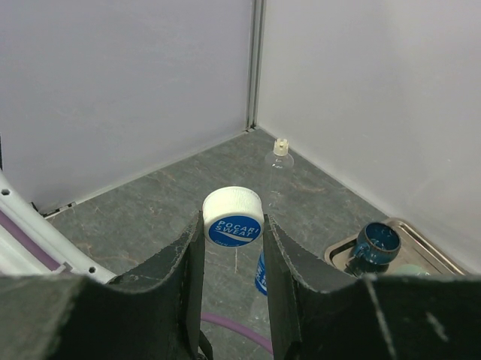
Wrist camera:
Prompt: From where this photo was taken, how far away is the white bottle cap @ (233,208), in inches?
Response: 5.1

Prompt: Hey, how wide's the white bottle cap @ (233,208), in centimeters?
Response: 2.7

